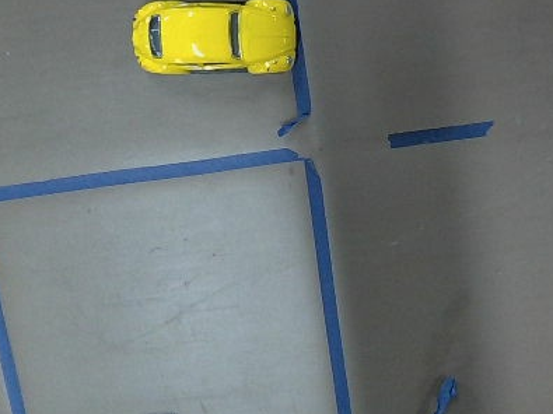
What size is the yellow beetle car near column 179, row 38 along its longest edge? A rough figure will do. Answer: Approximately 0.10 m.
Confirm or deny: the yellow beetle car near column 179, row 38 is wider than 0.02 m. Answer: yes
